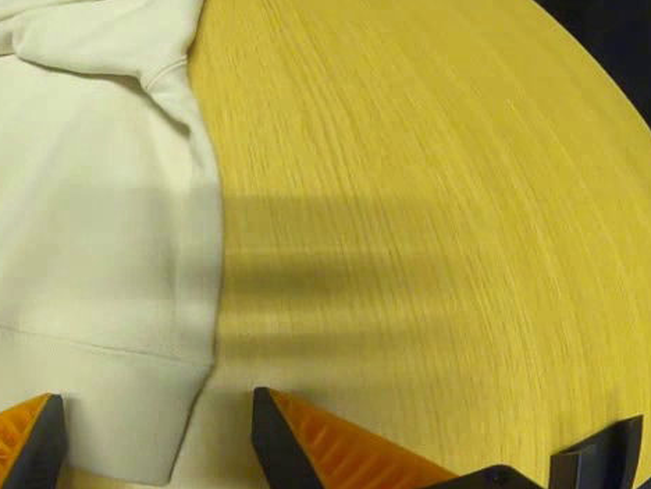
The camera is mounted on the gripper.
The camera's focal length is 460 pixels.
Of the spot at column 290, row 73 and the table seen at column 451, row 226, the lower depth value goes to the table seen at column 451, row 226.
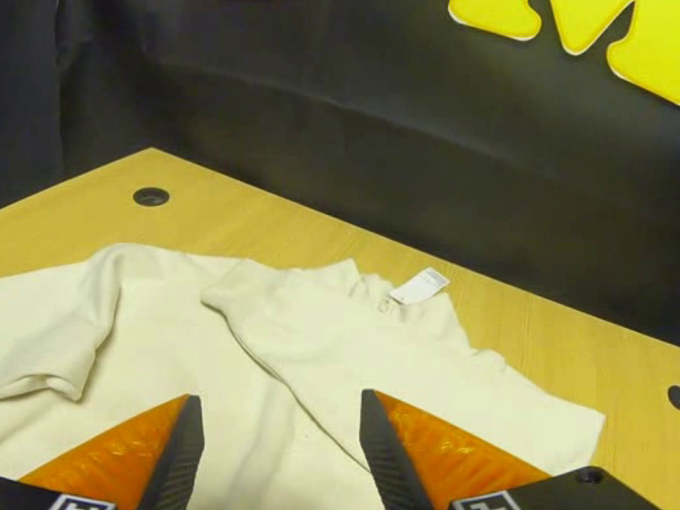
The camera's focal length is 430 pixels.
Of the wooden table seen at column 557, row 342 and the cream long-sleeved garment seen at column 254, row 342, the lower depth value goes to the cream long-sleeved garment.
